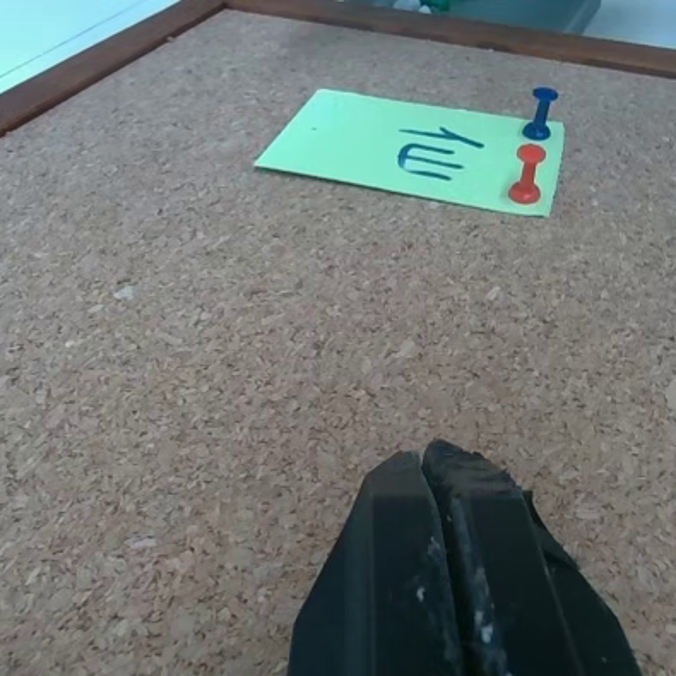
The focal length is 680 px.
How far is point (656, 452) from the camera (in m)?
0.111
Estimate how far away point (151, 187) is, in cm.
16.9
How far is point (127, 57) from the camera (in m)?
0.225
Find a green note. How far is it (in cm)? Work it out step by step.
Pixel: (452, 154)
Edges: (282, 131), (557, 171)
Apparent size = √((557 − 282)² + (171 − 131)²) = 278 px
Real size ≈ 7.6 cm
Distance from the camera = focal length × real size / apparent size = 680 × 7.6 / 278 = 18.6 cm
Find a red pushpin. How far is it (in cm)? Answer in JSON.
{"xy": [526, 192], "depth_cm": 16.1}
